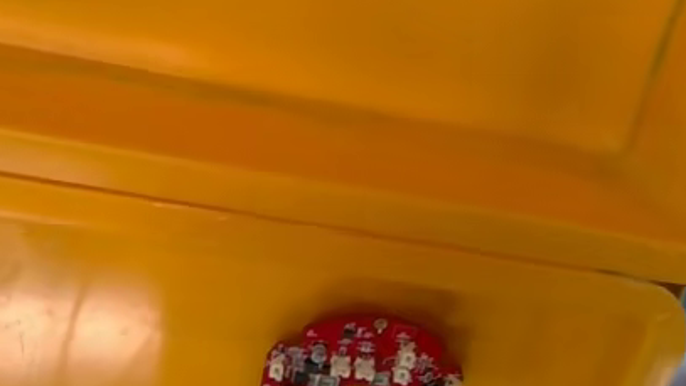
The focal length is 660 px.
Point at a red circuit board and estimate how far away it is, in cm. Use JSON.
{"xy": [336, 363], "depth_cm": 29.3}
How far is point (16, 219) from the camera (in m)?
0.210
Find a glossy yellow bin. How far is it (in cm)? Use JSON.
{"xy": [29, 310], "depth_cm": 29.2}
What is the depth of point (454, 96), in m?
0.271
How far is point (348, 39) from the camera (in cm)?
26.1
